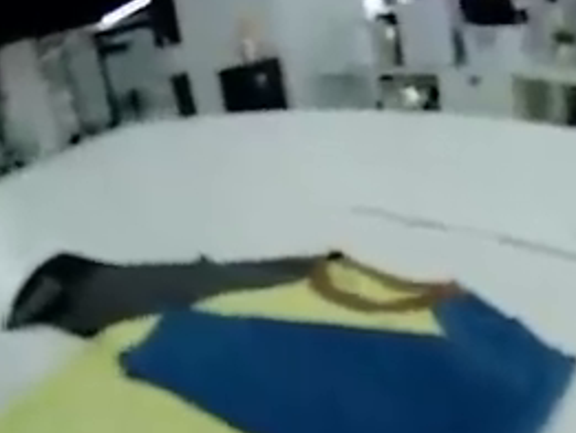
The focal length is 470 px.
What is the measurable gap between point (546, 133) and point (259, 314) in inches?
30.18

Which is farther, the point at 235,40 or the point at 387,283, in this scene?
the point at 235,40

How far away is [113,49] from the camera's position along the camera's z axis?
5.83m

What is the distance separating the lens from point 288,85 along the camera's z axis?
286.0 centimetres

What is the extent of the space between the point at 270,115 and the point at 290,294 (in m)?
1.07

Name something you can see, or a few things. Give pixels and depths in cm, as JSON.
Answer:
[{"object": "strip", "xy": [486, 239], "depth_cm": 44.5}]

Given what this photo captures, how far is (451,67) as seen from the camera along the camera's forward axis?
2268 mm

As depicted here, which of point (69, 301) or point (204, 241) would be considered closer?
point (69, 301)

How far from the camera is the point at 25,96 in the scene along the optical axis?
16.497ft

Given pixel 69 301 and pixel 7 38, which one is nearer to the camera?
pixel 69 301

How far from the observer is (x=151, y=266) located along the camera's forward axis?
50.6 centimetres

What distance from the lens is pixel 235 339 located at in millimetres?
343

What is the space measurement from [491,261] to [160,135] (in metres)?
1.25

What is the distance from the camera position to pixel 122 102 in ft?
19.64

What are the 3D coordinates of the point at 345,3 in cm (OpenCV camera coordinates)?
(39.0, -157.0, 311.6)

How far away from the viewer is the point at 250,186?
72.7cm

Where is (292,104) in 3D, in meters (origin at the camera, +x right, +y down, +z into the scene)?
(0.024, -0.715, 2.907)

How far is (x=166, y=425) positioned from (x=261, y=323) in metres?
0.12
